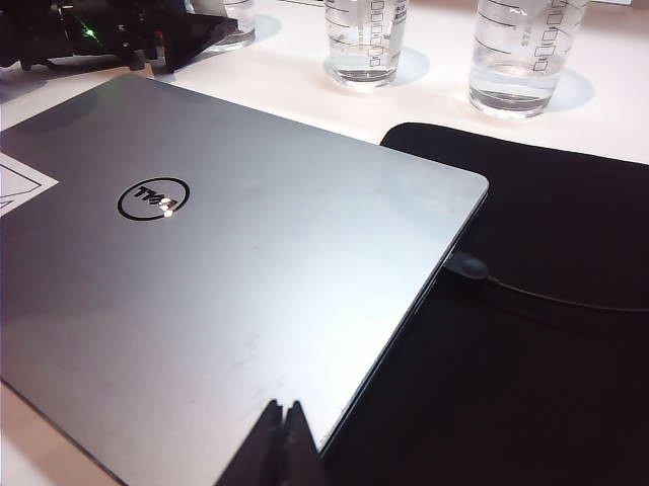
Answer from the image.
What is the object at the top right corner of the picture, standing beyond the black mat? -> It is a clear container with measuring marks on its side.
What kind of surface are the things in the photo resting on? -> They are on a white tabletop, part of which is covered by a black mat.
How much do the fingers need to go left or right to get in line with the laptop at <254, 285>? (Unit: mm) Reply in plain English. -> The lateral move that lines the hand up with the laptop at <254, 285> is 29 mm to the left.
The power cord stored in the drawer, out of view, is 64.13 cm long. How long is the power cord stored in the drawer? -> 64.13 cm
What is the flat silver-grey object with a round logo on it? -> It is a closed Dell laptop.
